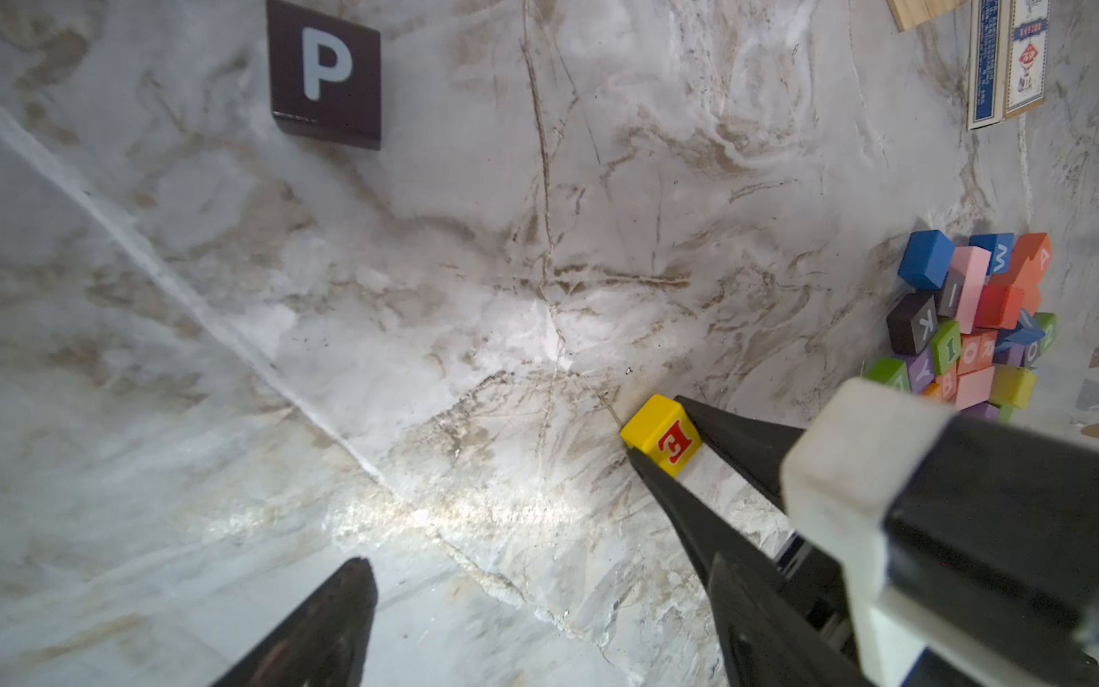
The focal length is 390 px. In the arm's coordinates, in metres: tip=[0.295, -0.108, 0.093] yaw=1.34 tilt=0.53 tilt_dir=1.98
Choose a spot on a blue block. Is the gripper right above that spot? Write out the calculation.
Blue block: at (925, 263)
Spot straight below the gripper: (464, 452)
Offset right in the picture ≈ 0.310 m
Offset up in the picture ≈ 0.079 m
Picture right, in the arm's axes = (cos(yaw), sin(yaw)) = (cos(1.34), sin(1.34)) = (0.229, 0.973)
Picture up, in the arm's axes = (-sin(yaw), cos(yaw)) = (-0.973, 0.229)
Move = offset right * picture right + offset up * picture up = 0.310 * (0.229, 0.973) + 0.079 * (-0.973, 0.229) = (-0.006, 0.320) m
Goal = tip + move = (0.295, -0.108) + (-0.006, 0.320) = (0.289, 0.212) m
Distance to move = sqrt((-0.006)^2 + 0.320^2) = 0.320 m
Lined up (within 0.02 m)? 0.320 >= 0.02, so no
